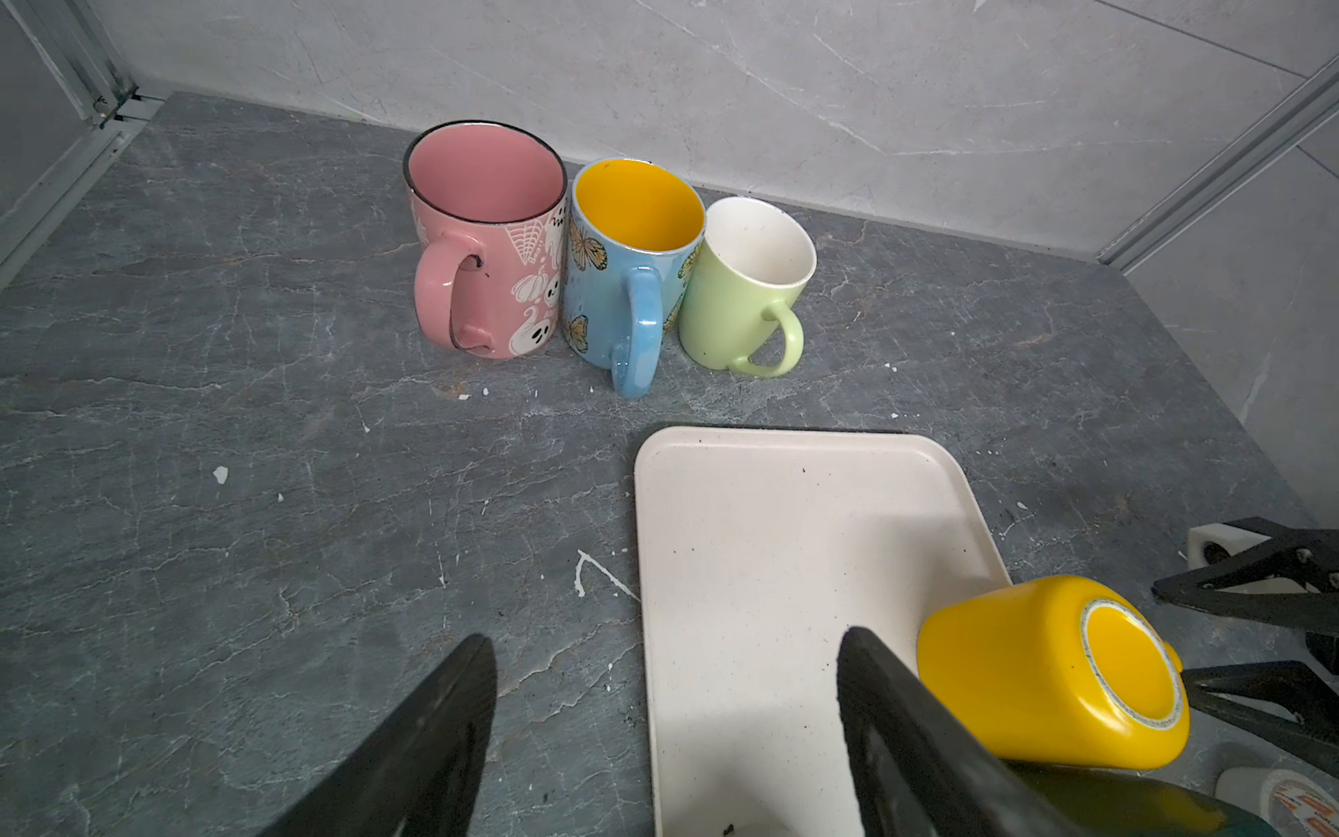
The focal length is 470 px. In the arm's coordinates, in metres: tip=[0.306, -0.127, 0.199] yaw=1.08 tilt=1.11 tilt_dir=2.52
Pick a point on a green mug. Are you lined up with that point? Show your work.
Green mug: pixel (755, 259)
Spot straight below the gripper: (575, 727)
Error right in the picture: about 0.101 m
Error up in the picture: about 0.280 m
Picture right, in the arm's axes = (cos(yaw), sin(yaw)) = (cos(1.08), sin(1.08)) = (0.471, 0.882)
Picture up, in the arm's axes = (-sin(yaw), cos(yaw)) = (-0.882, 0.471)
Move = error right * picture right + error up * picture up = 0.101 * (0.471, 0.882) + 0.280 * (-0.882, 0.471) = (-0.199, 0.221) m
Target = tip + move = (0.306, -0.127) + (-0.199, 0.221) = (0.107, 0.094) m
Length of the move = sqrt((-0.199)^2 + 0.221^2) = 0.297 m
Lined up (within 0.02 m)? 0.297 >= 0.02, so no
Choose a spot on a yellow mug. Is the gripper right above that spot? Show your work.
Yellow mug: pixel (1043, 660)
Spot straight below the gripper: (575, 727)
Error right in the picture: about 0.213 m
Error up in the picture: about 0.021 m
Picture right, in the arm's axes = (cos(yaw), sin(yaw)) = (cos(1.08), sin(1.08)) = (0.471, 0.882)
Picture up, in the arm's axes = (-sin(yaw), cos(yaw)) = (-0.882, 0.471)
Move = error right * picture right + error up * picture up = 0.213 * (0.471, 0.882) + 0.021 * (-0.882, 0.471) = (0.082, 0.198) m
Target = tip + move = (0.306, -0.127) + (0.082, 0.198) = (0.388, 0.071) m
Length of the move = sqrt(0.082^2 + 0.198^2) = 0.214 m
Lined up (within 0.02 m)? 0.214 >= 0.02, so no
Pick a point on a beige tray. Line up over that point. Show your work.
Beige tray: pixel (806, 533)
Spot straight below the gripper: (575, 727)
Error right in the picture: about 0.147 m
Error up in the picture: about 0.106 m
Picture right, in the arm's axes = (cos(yaw), sin(yaw)) = (cos(1.08), sin(1.08)) = (0.471, 0.882)
Picture up, in the arm's axes = (-sin(yaw), cos(yaw)) = (-0.882, 0.471)
Move = error right * picture right + error up * picture up = 0.147 * (0.471, 0.882) + 0.106 * (-0.882, 0.471) = (-0.024, 0.180) m
Target = tip + move = (0.306, -0.127) + (-0.024, 0.180) = (0.282, 0.053) m
Length of the move = sqrt((-0.024)^2 + 0.180^2) = 0.182 m
Lined up to begin with (within 0.02 m)? 0.182 >= 0.02, so no
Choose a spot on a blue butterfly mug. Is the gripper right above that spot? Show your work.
Blue butterfly mug: pixel (639, 216)
Spot straight below the gripper: (575, 727)
Error right in the picture: about 0.006 m
Error up in the picture: about 0.277 m
Picture right, in the arm's axes = (cos(yaw), sin(yaw)) = (cos(1.08), sin(1.08)) = (0.471, 0.882)
Picture up, in the arm's axes = (-sin(yaw), cos(yaw)) = (-0.882, 0.471)
Move = error right * picture right + error up * picture up = 0.006 * (0.471, 0.882) + 0.277 * (-0.882, 0.471) = (-0.241, 0.136) m
Target = tip + move = (0.306, -0.127) + (-0.241, 0.136) = (0.065, 0.009) m
Length of the move = sqrt((-0.241)^2 + 0.136^2) = 0.277 m
Lined up (within 0.02 m)? 0.277 >= 0.02, so no
